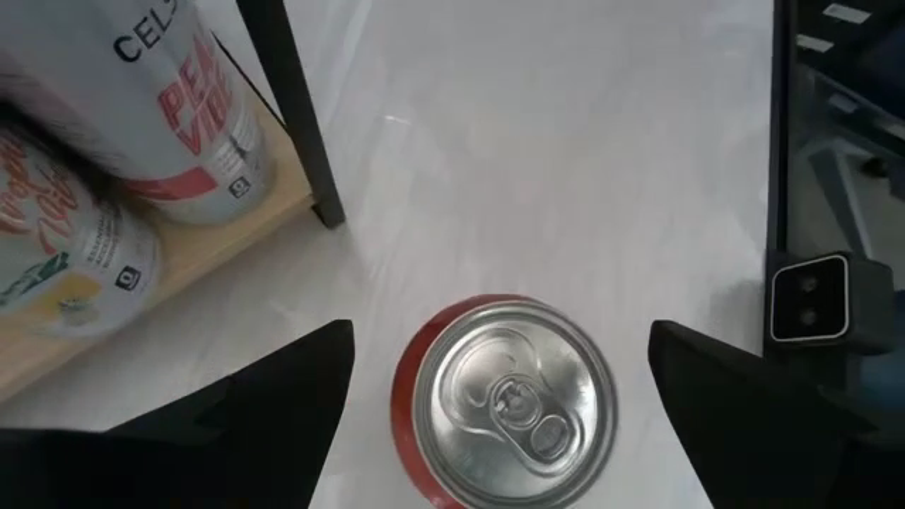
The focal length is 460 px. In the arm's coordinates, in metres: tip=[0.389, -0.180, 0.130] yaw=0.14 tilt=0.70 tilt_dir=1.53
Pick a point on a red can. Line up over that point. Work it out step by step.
Red can: at (508, 403)
Going straight down, the gripper lands at: (491, 344)
Offset right in the picture ≈ 0.004 m
Offset up in the picture ≈ -0.015 m
Picture right, in the arm's axes = (cos(yaw), sin(yaw)) = (cos(0.14), sin(0.14)) = (0.990, 0.140)
Picture up, in the arm's axes = (-sin(yaw), cos(yaw)) = (-0.140, 0.990)
Move = offset right × picture right + offset up × picture up = 0.004 × (0.990, 0.140) + (-0.015) × (-0.140, 0.990) = (0.006, -0.014) m
New position = tip + move = (0.389, -0.180) + (0.006, -0.014) = (0.395, -0.194) m
Length of the move = √(0.006² + (-0.014)²) = 0.015 m
Lined up to begin with (within 0.02 m)? 0.015 < 0.02, so yes
